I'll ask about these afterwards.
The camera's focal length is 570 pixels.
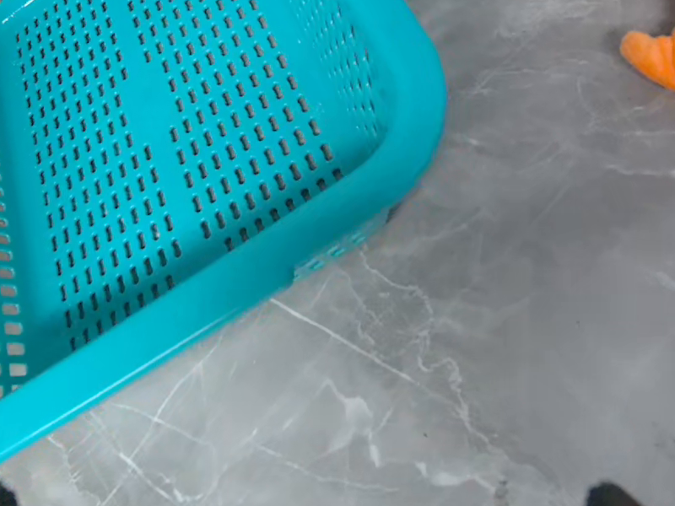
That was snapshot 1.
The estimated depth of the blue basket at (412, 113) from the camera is 15.6 cm.
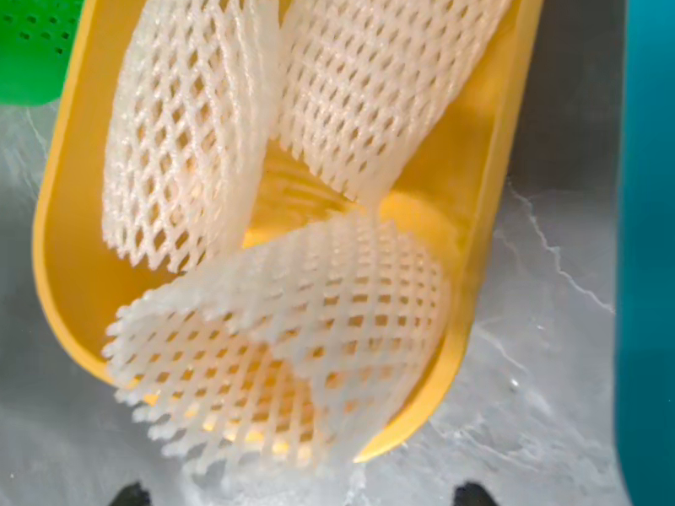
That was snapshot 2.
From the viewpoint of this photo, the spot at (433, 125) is 20.9 cm away.
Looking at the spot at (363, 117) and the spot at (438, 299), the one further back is the spot at (363, 117).
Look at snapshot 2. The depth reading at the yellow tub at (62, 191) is 20.7 cm.
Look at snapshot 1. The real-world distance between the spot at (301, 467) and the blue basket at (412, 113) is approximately 15.3 cm.
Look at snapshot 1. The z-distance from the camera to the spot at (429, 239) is 25.5 cm.
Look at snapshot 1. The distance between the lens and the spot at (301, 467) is 24.6 cm.
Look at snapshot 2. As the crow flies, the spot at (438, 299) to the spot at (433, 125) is 6.7 cm.
